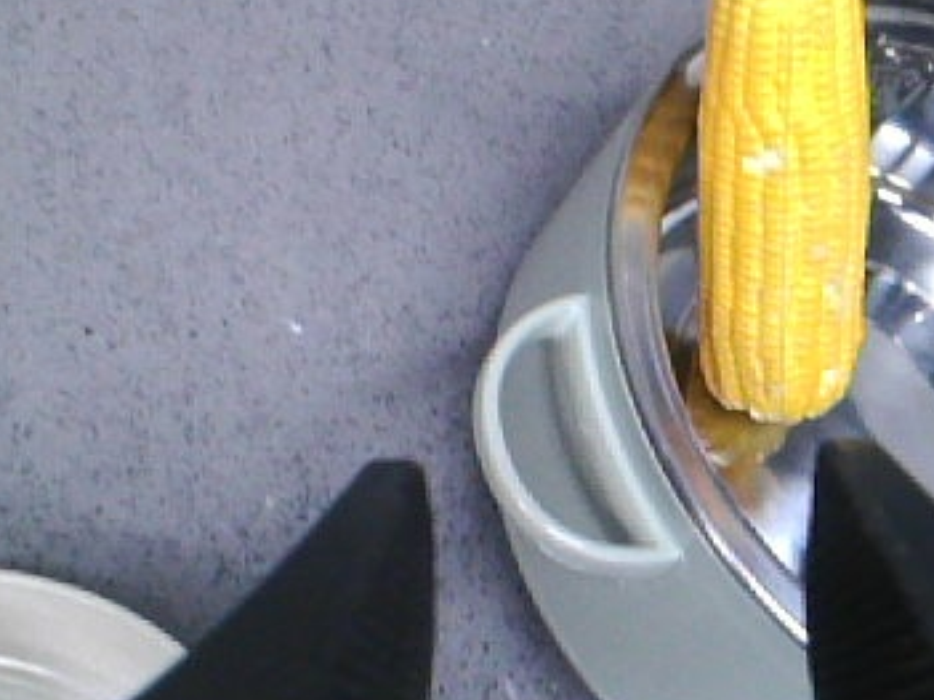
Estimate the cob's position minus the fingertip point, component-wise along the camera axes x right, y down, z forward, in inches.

(1.7, -2.2, 8.8)

